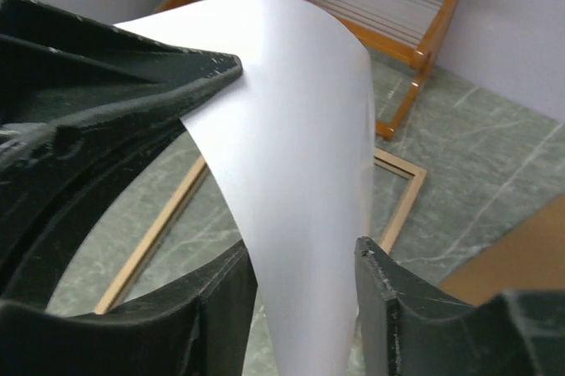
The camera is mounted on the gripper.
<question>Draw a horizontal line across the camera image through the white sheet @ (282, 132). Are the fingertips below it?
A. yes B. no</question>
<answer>A</answer>
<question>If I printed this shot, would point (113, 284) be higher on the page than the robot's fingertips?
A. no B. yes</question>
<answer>A</answer>
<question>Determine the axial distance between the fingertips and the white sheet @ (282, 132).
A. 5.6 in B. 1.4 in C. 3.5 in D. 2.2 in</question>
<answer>B</answer>
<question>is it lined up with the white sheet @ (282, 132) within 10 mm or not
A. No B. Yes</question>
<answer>A</answer>
